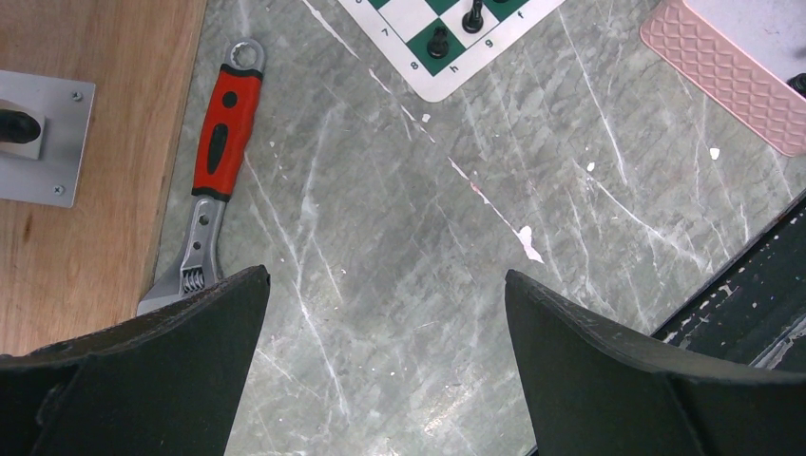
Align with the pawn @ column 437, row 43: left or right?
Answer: Right.
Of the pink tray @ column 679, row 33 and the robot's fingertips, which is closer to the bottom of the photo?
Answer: The robot's fingertips.
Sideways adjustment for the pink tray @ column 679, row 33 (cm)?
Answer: Right: 22 cm.
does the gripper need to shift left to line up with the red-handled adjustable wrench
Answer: Yes.
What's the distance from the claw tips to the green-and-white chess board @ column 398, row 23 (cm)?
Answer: 27 cm.
